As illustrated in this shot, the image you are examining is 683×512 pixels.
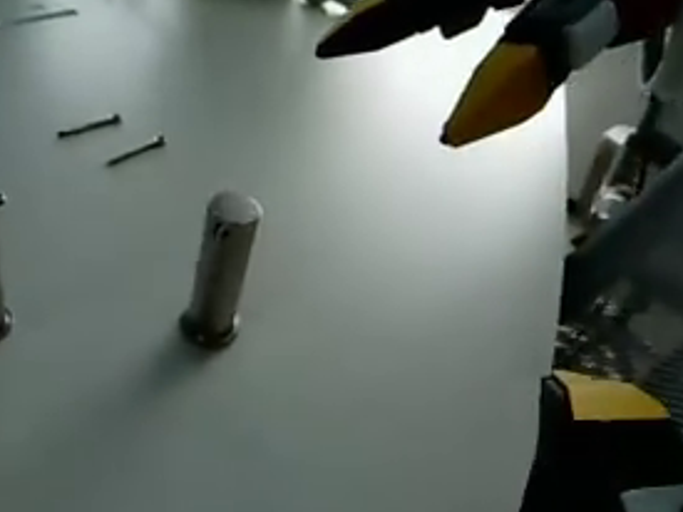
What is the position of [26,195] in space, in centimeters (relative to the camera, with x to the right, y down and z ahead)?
(-16.8, -2.8, 24.5)

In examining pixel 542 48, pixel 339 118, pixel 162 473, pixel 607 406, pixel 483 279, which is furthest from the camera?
pixel 339 118

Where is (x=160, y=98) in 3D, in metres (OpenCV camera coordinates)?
(-0.142, -0.124, 0.385)

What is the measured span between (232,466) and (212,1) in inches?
27.82

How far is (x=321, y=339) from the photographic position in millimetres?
239

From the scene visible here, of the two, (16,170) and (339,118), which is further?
(339,118)

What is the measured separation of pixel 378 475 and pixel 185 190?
194 millimetres

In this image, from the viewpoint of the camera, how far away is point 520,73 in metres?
0.187

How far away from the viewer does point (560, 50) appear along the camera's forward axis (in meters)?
0.192

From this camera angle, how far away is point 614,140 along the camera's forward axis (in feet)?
3.829

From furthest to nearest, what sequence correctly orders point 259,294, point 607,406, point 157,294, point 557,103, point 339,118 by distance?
point 557,103 → point 339,118 → point 259,294 → point 157,294 → point 607,406

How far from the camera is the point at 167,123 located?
354mm

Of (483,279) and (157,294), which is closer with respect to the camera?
(157,294)

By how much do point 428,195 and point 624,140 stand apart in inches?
42.32

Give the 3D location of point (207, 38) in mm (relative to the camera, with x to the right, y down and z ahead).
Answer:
(-146, -243, 539)

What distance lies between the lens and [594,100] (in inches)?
85.94

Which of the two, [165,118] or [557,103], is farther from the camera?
[557,103]

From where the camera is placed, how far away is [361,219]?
328 mm

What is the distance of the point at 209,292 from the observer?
0.199 meters

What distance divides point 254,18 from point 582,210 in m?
1.038

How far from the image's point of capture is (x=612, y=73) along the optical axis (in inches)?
82.66

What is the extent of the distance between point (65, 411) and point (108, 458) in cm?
2.4

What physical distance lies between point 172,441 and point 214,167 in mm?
196
